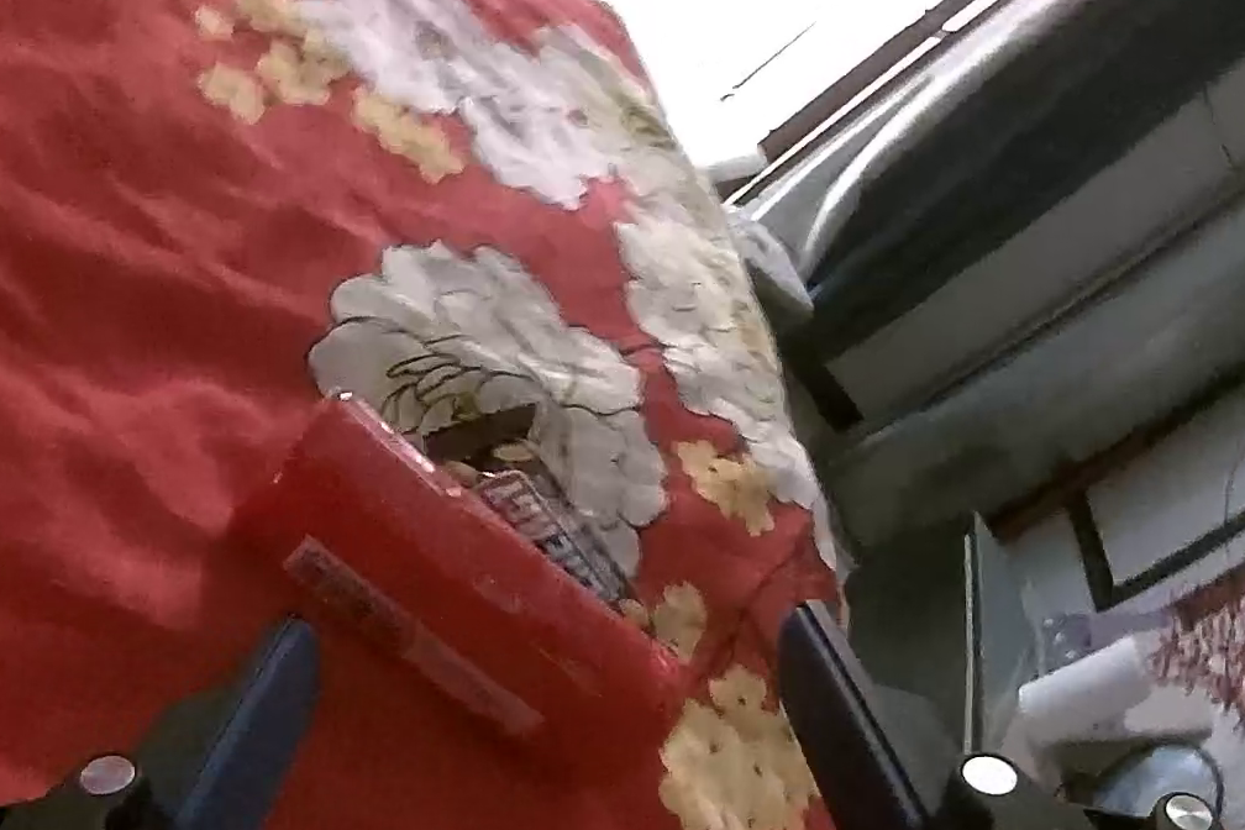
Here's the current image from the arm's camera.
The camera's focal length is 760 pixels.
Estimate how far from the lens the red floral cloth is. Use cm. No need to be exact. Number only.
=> 13
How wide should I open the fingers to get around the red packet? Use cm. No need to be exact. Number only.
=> 3
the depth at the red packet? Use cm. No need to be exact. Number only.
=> 13
